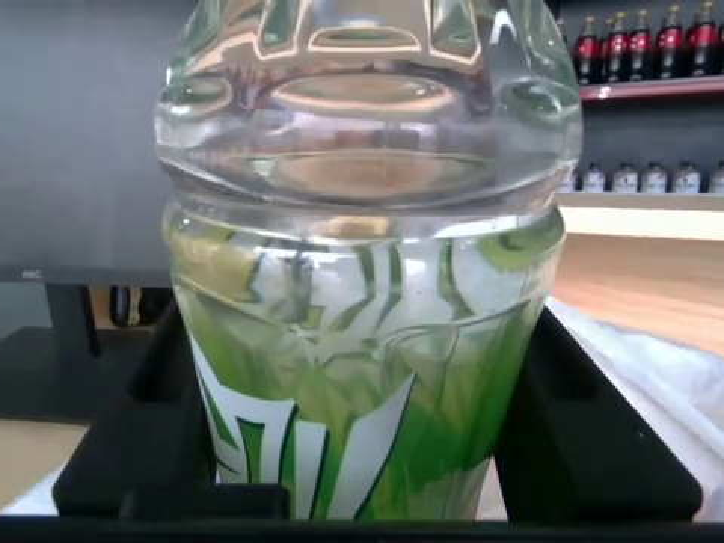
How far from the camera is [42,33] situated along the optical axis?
404mm

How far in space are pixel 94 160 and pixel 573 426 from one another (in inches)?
17.29

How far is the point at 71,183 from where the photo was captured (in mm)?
413

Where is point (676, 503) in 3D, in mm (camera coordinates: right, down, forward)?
(40, 30, 69)

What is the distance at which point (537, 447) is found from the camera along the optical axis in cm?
8.3

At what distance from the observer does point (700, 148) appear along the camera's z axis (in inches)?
63.38

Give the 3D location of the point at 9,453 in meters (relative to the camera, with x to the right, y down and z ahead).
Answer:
(-0.261, 0.135, 0.345)

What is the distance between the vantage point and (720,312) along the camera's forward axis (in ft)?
1.352

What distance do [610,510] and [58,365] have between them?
0.509m

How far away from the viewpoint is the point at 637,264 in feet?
1.379

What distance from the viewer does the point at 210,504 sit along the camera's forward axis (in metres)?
0.060

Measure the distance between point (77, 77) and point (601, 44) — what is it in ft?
5.207

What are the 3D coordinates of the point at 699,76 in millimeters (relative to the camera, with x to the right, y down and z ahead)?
(923, -540, 1481)

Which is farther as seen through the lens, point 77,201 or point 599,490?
point 77,201

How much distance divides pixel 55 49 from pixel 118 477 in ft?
1.537

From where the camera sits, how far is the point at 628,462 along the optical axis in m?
0.074

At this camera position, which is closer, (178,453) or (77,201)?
(178,453)

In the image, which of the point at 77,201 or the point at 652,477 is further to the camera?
the point at 77,201

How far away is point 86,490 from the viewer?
0.063 metres

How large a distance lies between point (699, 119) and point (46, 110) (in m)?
1.767

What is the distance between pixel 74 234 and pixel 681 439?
0.441 m
